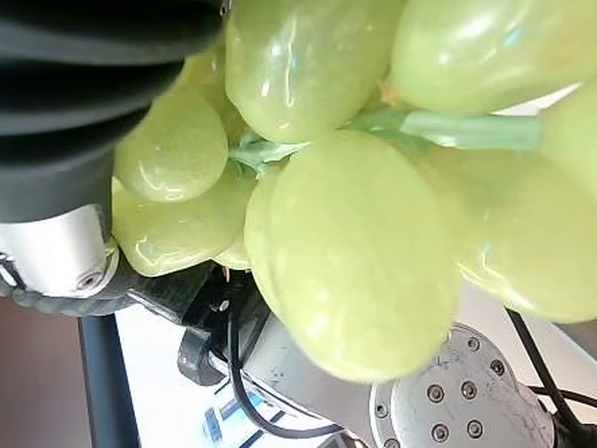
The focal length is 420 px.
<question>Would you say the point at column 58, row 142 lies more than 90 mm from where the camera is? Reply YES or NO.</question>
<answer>NO</answer>
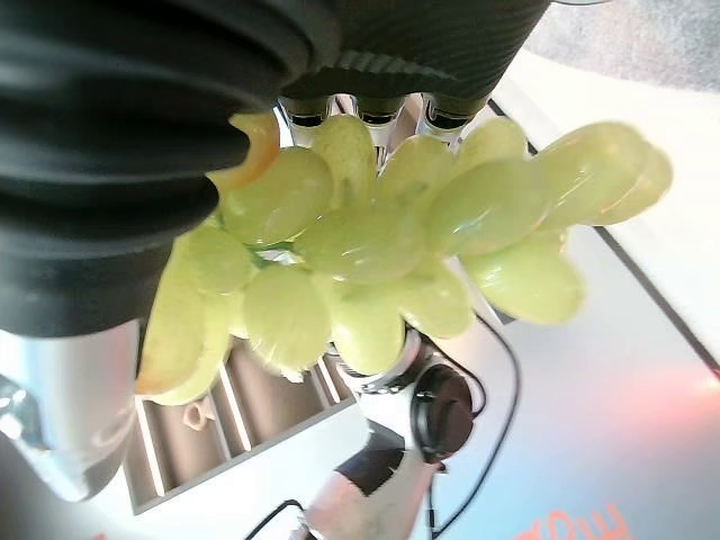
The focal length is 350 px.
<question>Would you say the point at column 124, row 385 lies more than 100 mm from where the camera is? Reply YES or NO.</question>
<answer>NO</answer>
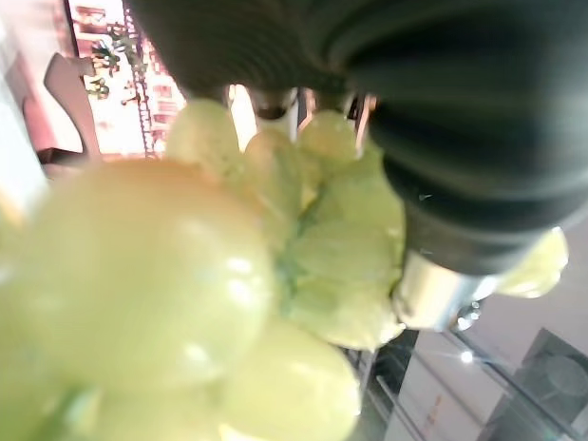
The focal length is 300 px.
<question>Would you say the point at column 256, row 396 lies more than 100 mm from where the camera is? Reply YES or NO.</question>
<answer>NO</answer>
